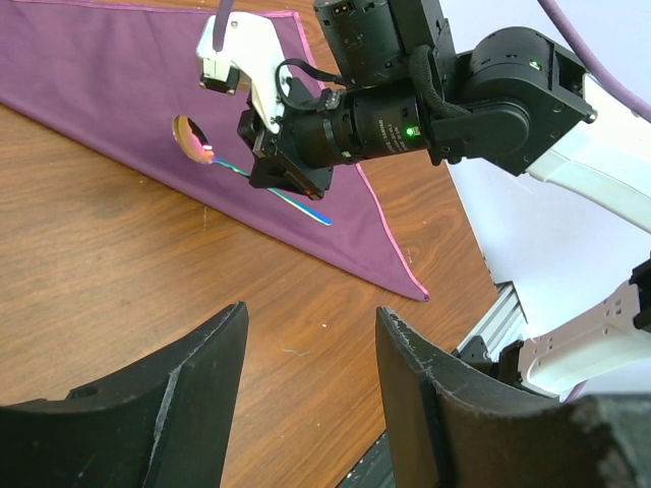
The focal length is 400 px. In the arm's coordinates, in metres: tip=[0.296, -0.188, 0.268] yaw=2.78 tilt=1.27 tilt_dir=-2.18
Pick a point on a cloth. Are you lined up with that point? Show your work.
Cloth: at (105, 73)
Going straight down, the gripper lands at: (129, 353)
Error right in the image ~ -0.065 m
Error up in the image ~ 0.256 m
Image right, in the arm's axes = (cos(yaw), sin(yaw)) = (cos(2.78), sin(2.78)) = (-0.935, 0.354)
Image up, in the arm's axes = (-sin(yaw), cos(yaw)) = (-0.354, -0.935)
Move = error right * image right + error up * image up = -0.065 * (-0.935, 0.354) + 0.256 * (-0.354, -0.935) = (-0.030, -0.262) m
New position = tip + move = (0.296, -0.188) + (-0.030, -0.262) = (0.266, -0.450) m
Distance to move = sqrt((-0.030)**2 + (-0.262)**2) = 0.264 m
Lined up (within 0.02 m)? 0.264 >= 0.02, so no
